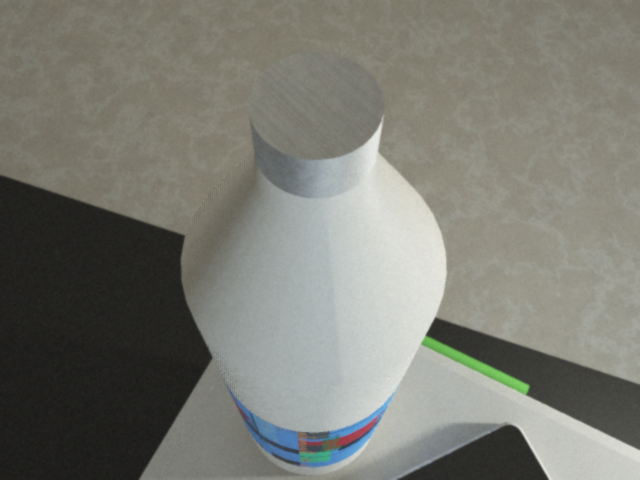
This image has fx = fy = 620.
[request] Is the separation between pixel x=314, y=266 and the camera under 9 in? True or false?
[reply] True.
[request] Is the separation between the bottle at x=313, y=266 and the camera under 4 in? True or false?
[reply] False.
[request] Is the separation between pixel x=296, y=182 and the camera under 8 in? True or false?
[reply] True.
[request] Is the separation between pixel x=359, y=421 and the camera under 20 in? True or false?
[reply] True.
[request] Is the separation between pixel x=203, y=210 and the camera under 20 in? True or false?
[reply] True.
